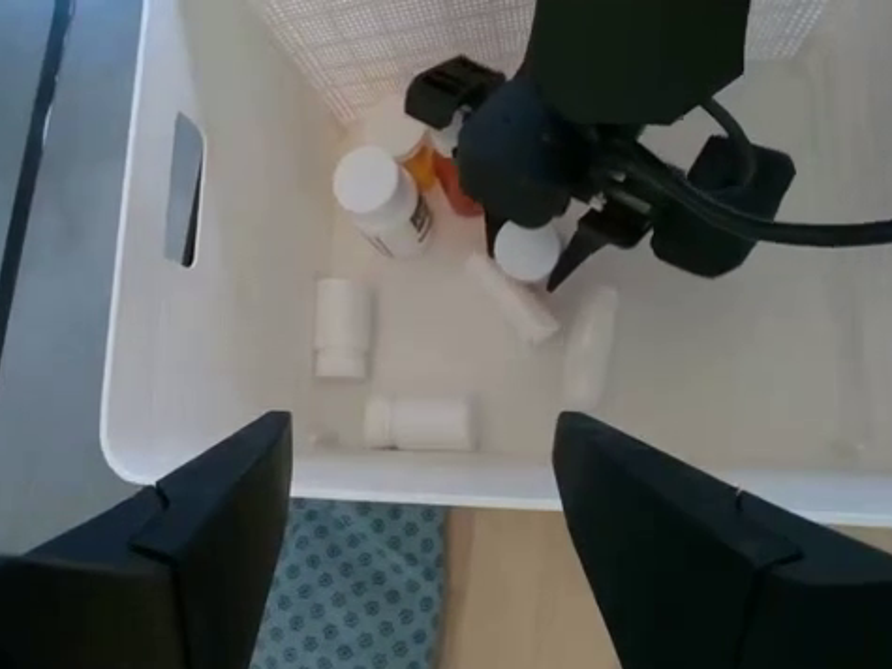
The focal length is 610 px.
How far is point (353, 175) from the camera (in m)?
0.382
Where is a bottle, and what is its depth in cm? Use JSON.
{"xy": [380, 198], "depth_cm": 37.8}
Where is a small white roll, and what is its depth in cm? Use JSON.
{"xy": [592, 329], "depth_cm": 39.8}
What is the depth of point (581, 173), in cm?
26.3
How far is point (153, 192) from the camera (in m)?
0.288
